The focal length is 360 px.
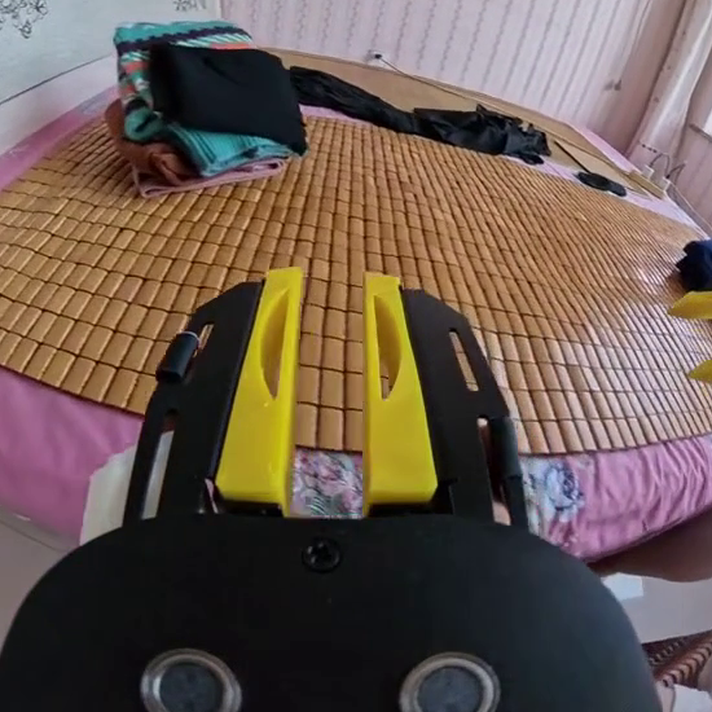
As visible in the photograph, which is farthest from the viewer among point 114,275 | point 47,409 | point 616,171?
point 616,171

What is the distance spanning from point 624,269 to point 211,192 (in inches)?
33.45

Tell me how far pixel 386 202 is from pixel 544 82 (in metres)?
1.891

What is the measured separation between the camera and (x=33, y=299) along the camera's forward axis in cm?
32.0

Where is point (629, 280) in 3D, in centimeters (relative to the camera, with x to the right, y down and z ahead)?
(58.5, -12.7, 64.2)

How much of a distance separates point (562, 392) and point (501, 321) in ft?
0.405

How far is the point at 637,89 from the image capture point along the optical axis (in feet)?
4.872

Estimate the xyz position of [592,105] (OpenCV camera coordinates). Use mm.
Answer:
(1523, -1443, 1621)

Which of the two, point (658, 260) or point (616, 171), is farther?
point (616, 171)

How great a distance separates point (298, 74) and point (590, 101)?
1.922 m

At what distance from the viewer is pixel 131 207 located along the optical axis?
0.445 metres

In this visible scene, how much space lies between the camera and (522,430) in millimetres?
377

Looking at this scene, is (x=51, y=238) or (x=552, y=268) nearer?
(x=51, y=238)

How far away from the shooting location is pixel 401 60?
1.480 meters

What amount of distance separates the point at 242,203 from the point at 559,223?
683 mm

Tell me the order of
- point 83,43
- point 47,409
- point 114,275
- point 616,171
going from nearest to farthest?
point 47,409, point 114,275, point 83,43, point 616,171

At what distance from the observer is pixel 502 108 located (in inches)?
57.29

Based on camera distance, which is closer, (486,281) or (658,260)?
(486,281)

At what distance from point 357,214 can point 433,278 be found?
171 millimetres

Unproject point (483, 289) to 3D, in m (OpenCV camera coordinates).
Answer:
(0.185, -0.090, 0.503)

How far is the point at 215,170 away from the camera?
459 millimetres

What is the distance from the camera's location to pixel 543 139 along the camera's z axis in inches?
42.92

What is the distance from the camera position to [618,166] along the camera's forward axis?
1.300 meters
